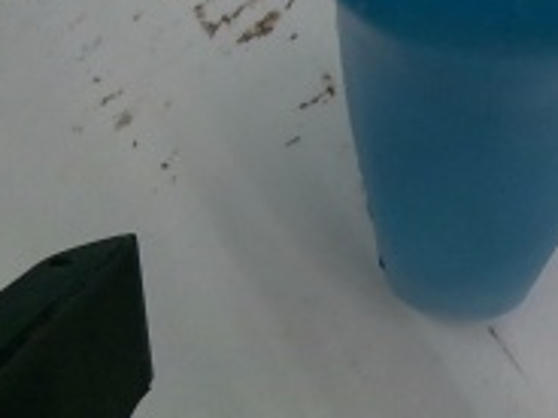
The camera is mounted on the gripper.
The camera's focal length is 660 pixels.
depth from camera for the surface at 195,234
It's roughly 208 mm from the lens.
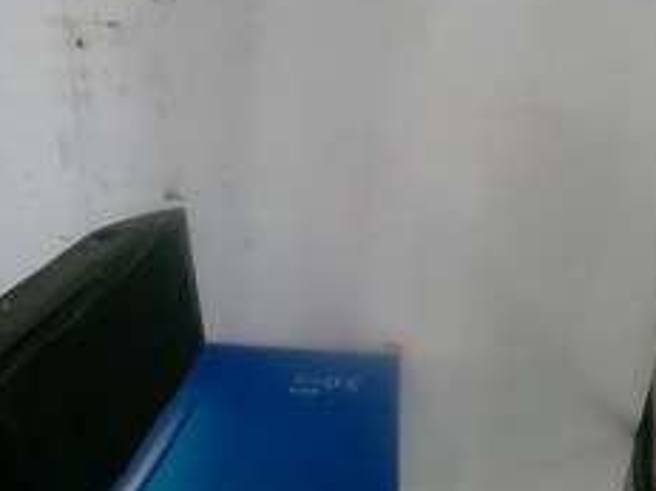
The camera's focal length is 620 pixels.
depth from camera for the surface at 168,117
It's roughly 294 mm from the lens.
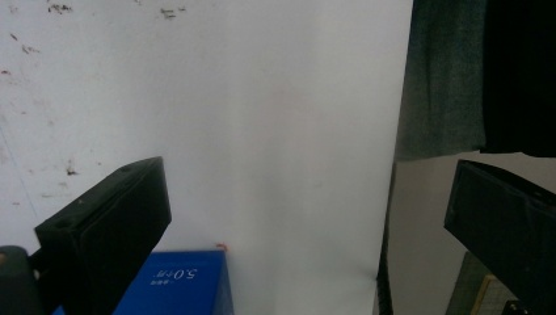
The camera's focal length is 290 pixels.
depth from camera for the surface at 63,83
It's roughly 198 mm from the lens.
